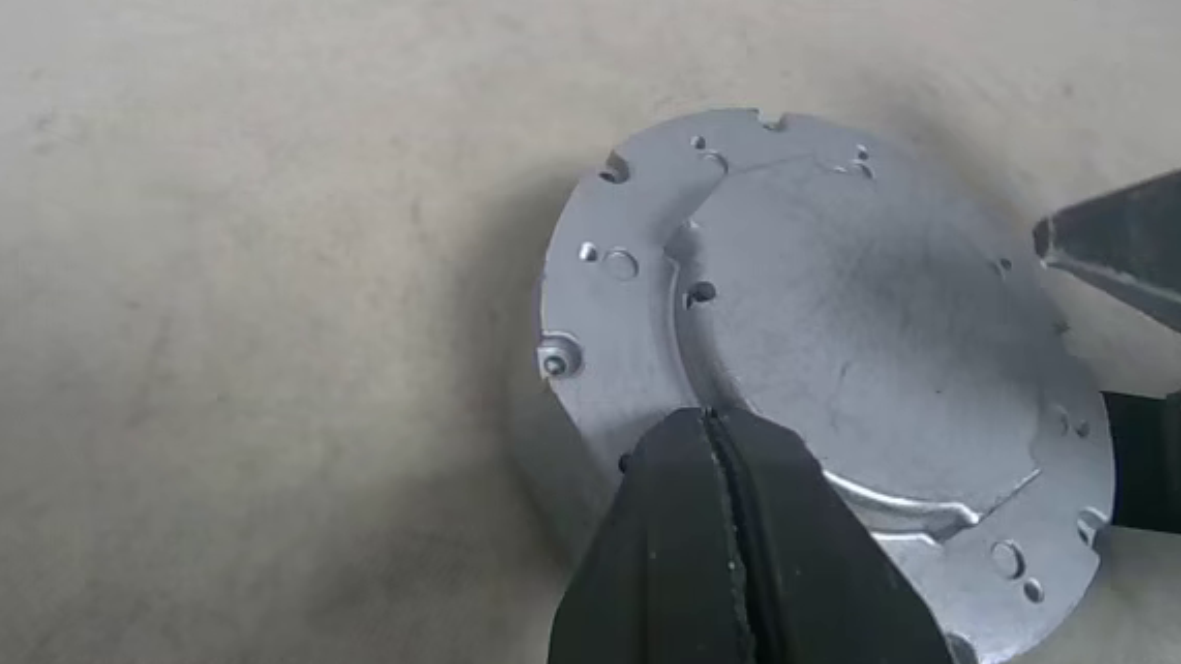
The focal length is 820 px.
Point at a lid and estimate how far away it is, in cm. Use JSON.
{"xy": [863, 350], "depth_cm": 11.8}
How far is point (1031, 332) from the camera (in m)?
0.133
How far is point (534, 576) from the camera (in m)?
0.107
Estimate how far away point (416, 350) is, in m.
0.117
